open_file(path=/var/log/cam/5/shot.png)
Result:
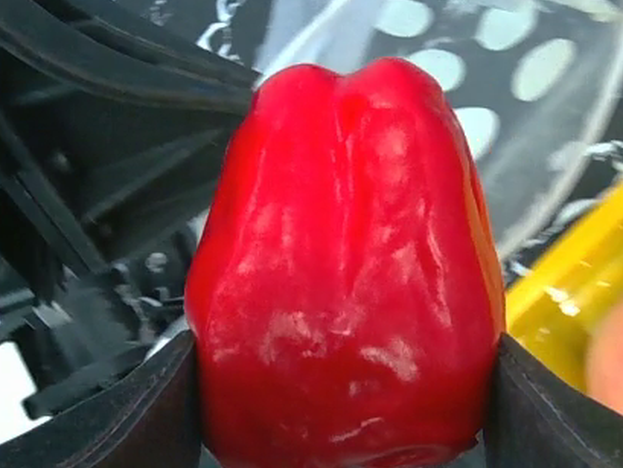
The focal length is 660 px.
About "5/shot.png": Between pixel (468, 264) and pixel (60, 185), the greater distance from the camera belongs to pixel (60, 185).
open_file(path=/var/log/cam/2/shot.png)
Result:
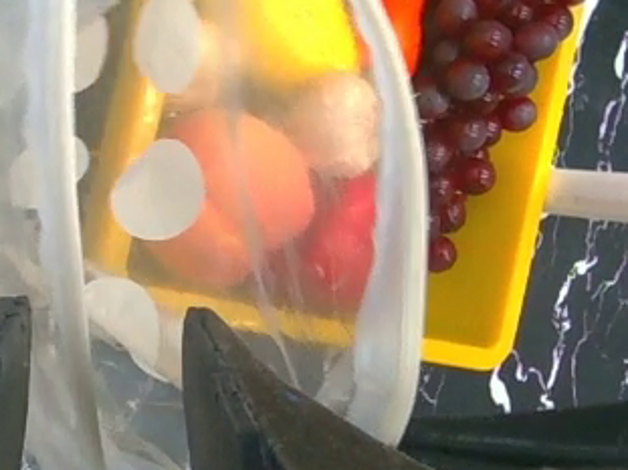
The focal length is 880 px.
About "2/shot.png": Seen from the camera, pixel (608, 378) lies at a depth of 661 mm.
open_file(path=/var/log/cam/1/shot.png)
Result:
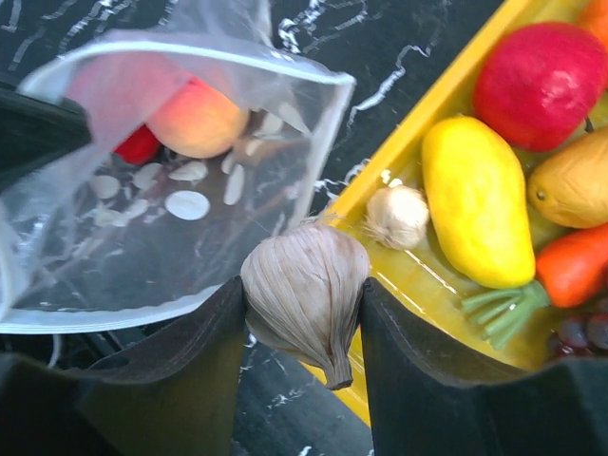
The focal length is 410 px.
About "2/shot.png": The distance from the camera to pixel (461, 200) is 501 mm.
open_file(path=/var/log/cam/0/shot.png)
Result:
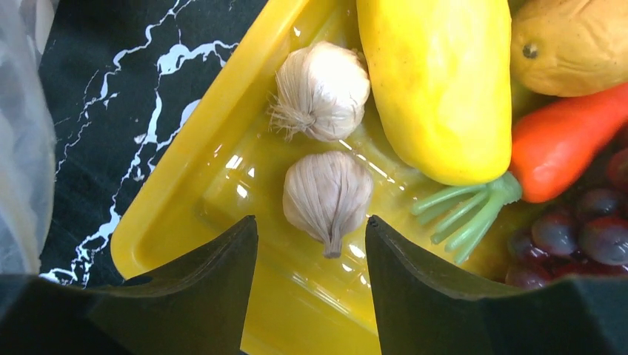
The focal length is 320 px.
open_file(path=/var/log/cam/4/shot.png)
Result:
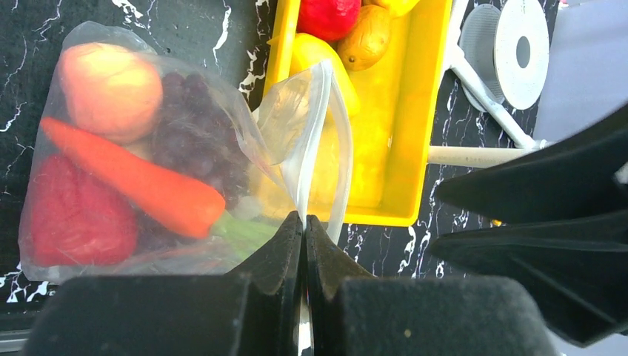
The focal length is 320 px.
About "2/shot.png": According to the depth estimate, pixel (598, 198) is 475 mm from the camera.
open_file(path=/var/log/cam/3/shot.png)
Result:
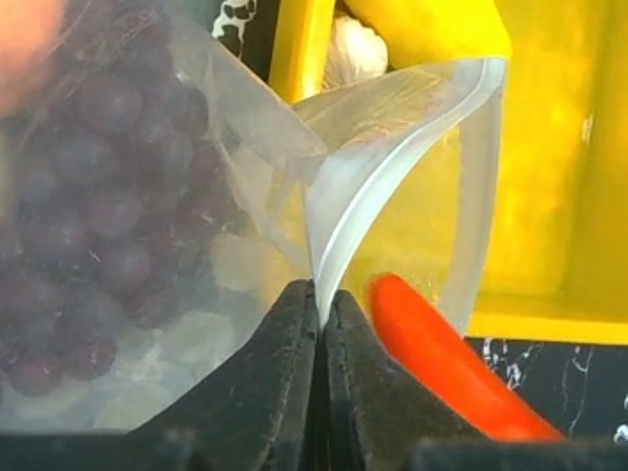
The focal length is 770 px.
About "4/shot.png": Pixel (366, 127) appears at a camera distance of 459 mm.
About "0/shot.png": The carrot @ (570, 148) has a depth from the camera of 153 mm.
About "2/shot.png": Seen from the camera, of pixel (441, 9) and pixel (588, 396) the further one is pixel (588, 396).
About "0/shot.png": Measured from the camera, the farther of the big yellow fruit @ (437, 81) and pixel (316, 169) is pixel (316, 169).
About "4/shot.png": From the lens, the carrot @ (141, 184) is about 260 mm away.
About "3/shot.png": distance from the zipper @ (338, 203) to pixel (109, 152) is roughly 186 mm
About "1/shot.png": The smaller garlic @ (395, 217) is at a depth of 279 mm.
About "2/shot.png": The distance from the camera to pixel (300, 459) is 83 mm.
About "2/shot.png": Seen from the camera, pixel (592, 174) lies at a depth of 484 mm.
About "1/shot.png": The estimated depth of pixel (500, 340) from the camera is 270 mm.
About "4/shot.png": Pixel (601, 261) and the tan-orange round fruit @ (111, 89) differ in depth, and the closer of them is pixel (601, 261).
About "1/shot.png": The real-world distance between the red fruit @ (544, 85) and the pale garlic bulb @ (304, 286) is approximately 209 mm.
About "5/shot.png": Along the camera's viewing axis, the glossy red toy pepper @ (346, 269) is 119 mm out.
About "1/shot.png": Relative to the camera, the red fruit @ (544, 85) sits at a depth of 242 mm.
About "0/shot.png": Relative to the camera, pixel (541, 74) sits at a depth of 145 mm.
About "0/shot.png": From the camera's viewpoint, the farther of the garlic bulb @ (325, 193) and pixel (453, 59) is the garlic bulb @ (325, 193).
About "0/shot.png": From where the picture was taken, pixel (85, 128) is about 184 mm away.
